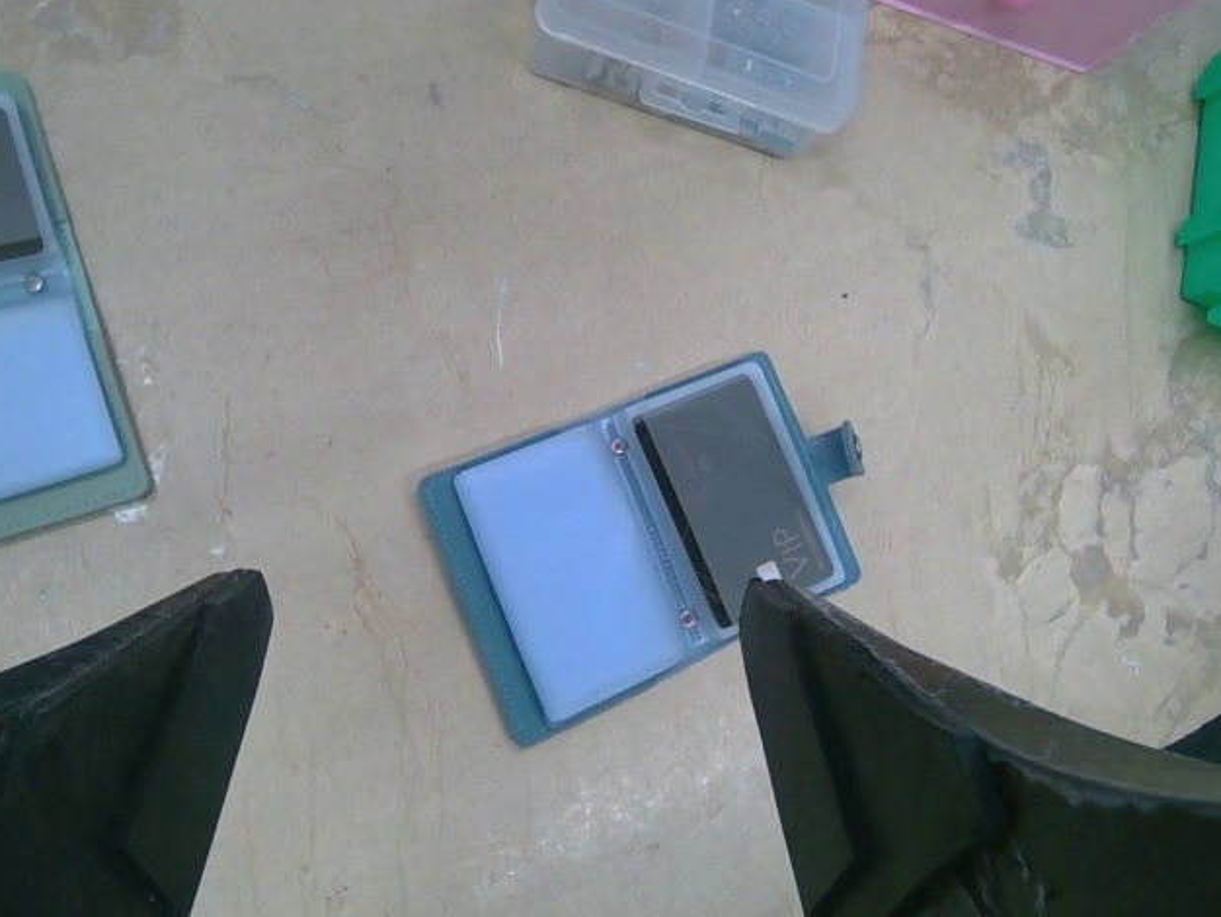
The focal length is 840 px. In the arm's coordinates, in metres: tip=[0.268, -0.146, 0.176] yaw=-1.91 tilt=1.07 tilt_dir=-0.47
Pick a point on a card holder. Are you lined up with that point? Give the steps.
Card holder: at (572, 570)
Going straight down, the gripper lands at: (415, 613)
Gap right in the picture ≈ 0.056 m
Gap up in the picture ≈ 0.016 m
Picture right, in the arm's axes = (cos(yaw), sin(yaw)) = (cos(-1.91), sin(-1.91)) = (-0.333, -0.943)
Picture up, in the arm's axes = (-sin(yaw), cos(yaw)) = (0.943, -0.333)
Move = gap right · picture right + gap up · picture up = 0.056 · (-0.333, -0.943) + 0.016 · (0.943, -0.333) = (-0.004, -0.058) m
Target = tip + move = (0.268, -0.146) + (-0.004, -0.058) = (0.264, -0.204) m
Length of the move = √((-0.004)² + (-0.058)²) = 0.058 m
Lined up (within 0.02 m)? 0.058 ≥ 0.02, so no
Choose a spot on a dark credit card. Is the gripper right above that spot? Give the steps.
Dark credit card: at (708, 439)
Going straight down, the gripper lands at: (415, 613)
Gap right in the picture ≈ 0.110 m
Gap up in the picture ≈ 0.067 m
Picture right, in the arm's axes = (cos(yaw), sin(yaw)) = (cos(-1.91), sin(-1.91)) = (-0.333, -0.943)
Picture up, in the arm's axes = (-sin(yaw), cos(yaw)) = (0.943, -0.333)
Move = gap right · picture right + gap up · picture up = 0.110 · (-0.333, -0.943) + 0.067 · (0.943, -0.333) = (0.027, -0.126) m
Target = tip + move = (0.268, -0.146) + (0.027, -0.126) = (0.295, -0.272) m
Length of the move = √(0.027² + (-0.126)²) = 0.129 m
Lined up (within 0.02 m)? 0.129 ≥ 0.02, so no
